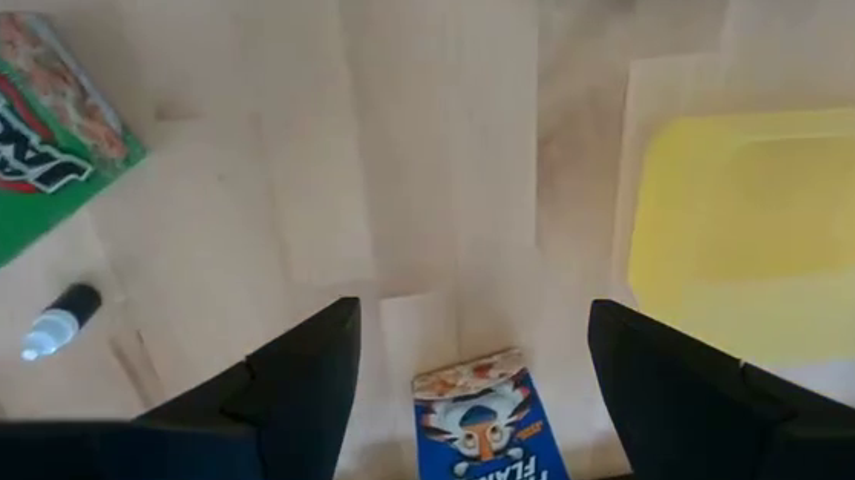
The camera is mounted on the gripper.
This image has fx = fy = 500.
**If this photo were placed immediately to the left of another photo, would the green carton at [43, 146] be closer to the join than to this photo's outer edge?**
no

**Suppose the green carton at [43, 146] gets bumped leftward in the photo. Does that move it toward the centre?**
no

